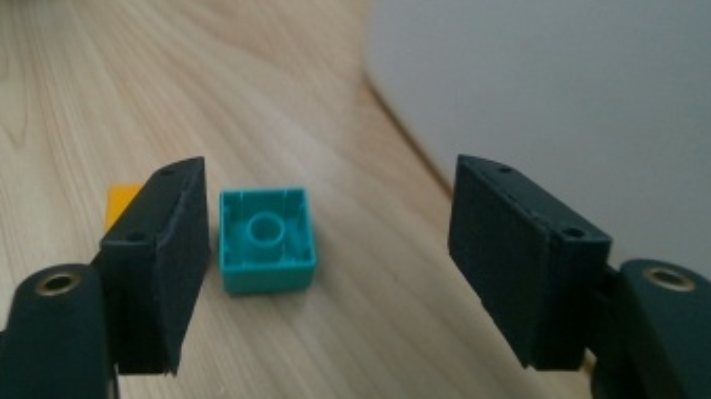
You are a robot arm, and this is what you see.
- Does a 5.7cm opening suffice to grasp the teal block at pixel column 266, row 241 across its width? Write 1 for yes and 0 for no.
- 1
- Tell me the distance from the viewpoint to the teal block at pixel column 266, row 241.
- 16.6cm
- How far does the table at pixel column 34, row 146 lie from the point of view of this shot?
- 20.3cm
